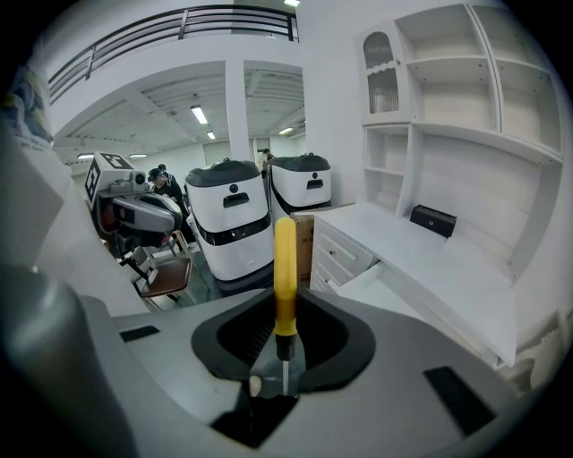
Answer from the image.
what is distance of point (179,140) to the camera 141.0 in
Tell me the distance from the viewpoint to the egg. I'd need a view that shows the egg, and this one doesn't.
